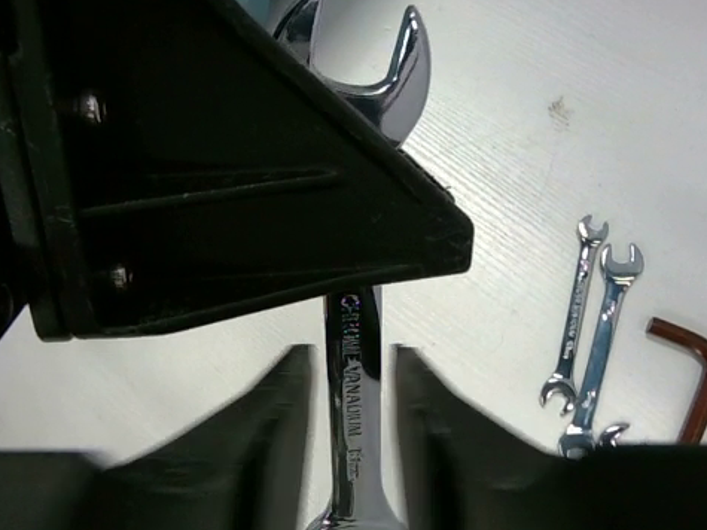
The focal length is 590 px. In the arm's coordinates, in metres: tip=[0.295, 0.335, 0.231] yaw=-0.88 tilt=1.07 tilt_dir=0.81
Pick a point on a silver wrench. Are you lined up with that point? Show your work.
Silver wrench: pixel (360, 524)
Going straight down, the gripper lands at: (350, 358)
Error right in the picture: about 0.000 m
Error up in the picture: about -0.042 m
Picture right, in the arm's axes = (cos(yaw), sin(yaw)) = (cos(-0.88), sin(-0.88)) = (0.637, -0.771)
Picture up, in the arm's axes = (-sin(yaw), cos(yaw)) = (0.771, 0.637)
Move = error right * picture right + error up * picture up = 0.000 * (0.637, -0.771) + (-0.042) * (0.771, 0.637) = (-0.032, -0.027) m
Target = tip + move = (0.295, 0.335) + (-0.032, -0.027) = (0.263, 0.308) m
Distance to move = sqrt((-0.032)^2 + (-0.027)^2) = 0.042 m
Lined up (within 0.02 m)? 0.042 >= 0.02, so no
